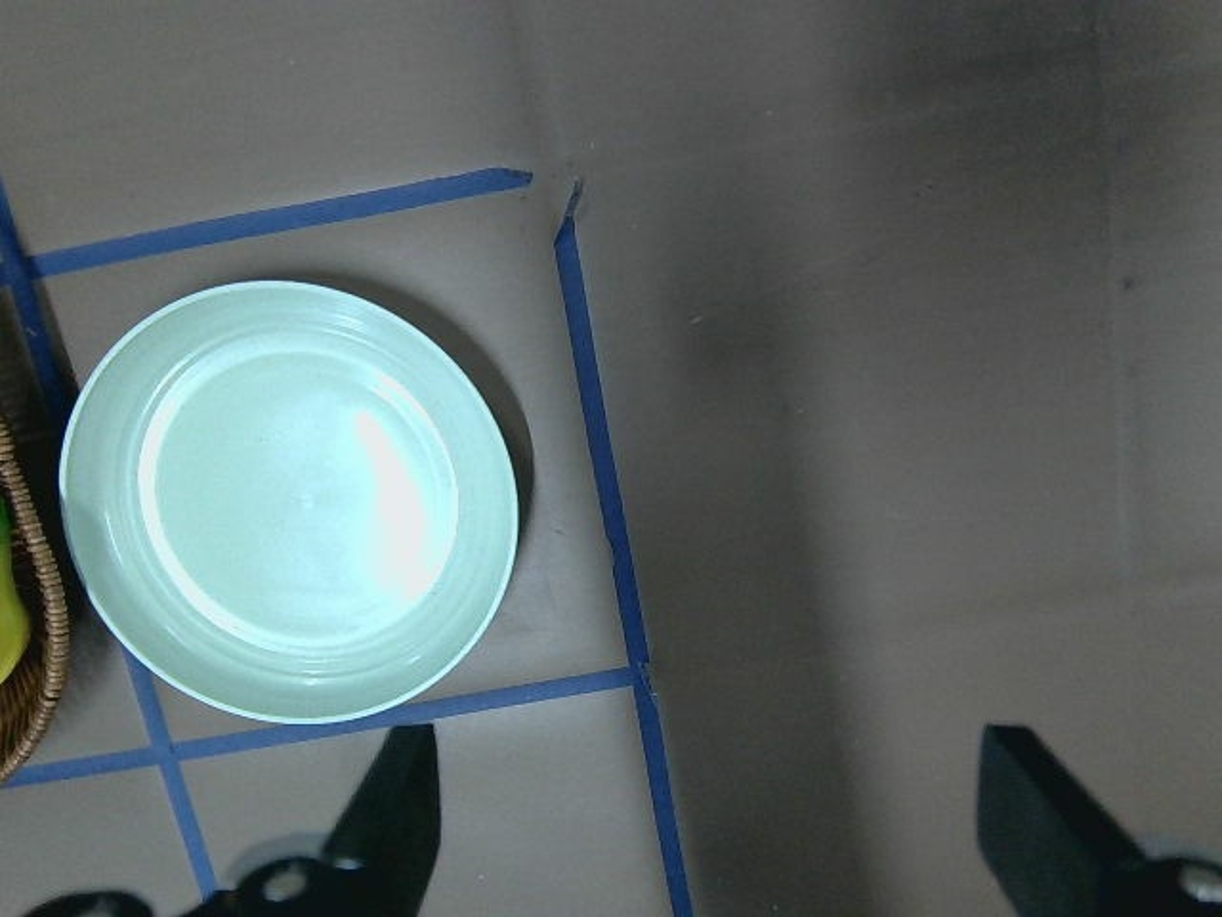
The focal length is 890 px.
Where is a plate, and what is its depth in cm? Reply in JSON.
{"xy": [291, 497], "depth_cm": 40.8}
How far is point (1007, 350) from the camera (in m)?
0.403
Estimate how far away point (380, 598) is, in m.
0.419
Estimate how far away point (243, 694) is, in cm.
41.5
